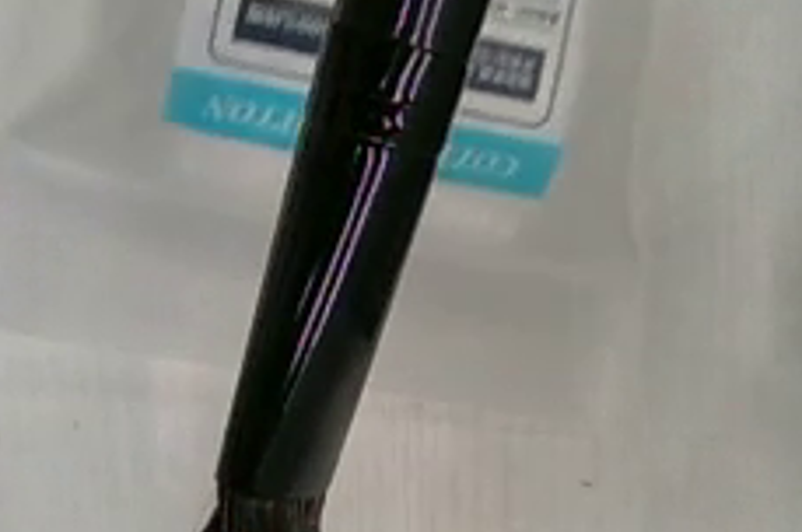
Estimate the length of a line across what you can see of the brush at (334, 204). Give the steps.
Actual size ≈ 1.3 cm
Edges: (283, 191), (415, 225)
Apparent size = √((415 − 283)² + (225 − 191)²) = 136 px
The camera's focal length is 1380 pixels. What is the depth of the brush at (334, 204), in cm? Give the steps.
Distance = focal length × actual size / apparent size = 1380 × 1.3 / 136 = 13.2 cm
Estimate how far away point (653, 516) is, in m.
0.258
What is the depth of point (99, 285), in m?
0.234
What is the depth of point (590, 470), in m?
0.255
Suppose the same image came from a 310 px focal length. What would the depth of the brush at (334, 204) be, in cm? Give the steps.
Distance = focal length × actual size / apparent size = 310 × 1.3 / 136 = 3.0 cm
